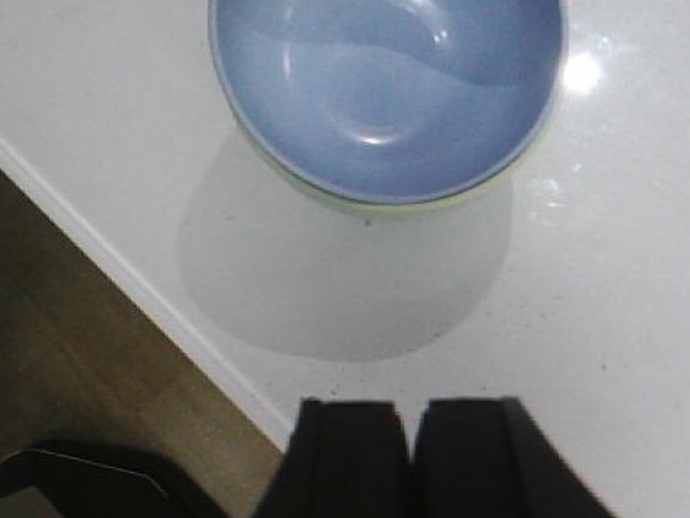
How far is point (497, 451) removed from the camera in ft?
0.331

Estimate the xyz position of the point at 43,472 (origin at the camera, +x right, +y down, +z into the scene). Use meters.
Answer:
(-0.326, 0.231, 0.985)

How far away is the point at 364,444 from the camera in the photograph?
101mm

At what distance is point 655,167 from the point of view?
0.383 m

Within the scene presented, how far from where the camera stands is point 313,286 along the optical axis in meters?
0.373

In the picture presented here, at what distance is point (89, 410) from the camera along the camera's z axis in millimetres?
1070

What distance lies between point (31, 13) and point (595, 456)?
324 millimetres

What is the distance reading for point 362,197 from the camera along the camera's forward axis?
1.043 feet

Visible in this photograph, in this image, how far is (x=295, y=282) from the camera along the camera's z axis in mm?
374

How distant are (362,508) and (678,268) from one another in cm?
31.2

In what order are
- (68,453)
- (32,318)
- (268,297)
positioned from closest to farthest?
(268,297) → (68,453) → (32,318)

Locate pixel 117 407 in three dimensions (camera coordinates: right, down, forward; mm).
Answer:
(-269, 176, 1069)

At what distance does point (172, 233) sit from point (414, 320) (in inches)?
4.38

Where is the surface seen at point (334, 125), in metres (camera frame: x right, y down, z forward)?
(-0.005, -0.058, 0.375)

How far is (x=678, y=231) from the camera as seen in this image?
1.225 ft

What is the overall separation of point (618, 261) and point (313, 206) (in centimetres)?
13.5

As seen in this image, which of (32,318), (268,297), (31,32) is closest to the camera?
(268,297)

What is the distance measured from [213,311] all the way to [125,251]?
0.048m

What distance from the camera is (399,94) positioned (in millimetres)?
379

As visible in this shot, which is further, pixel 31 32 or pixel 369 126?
pixel 31 32

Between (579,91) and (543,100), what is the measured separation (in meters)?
0.075

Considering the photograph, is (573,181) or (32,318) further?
(32,318)

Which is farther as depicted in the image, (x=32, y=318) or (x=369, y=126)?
(x=32, y=318)
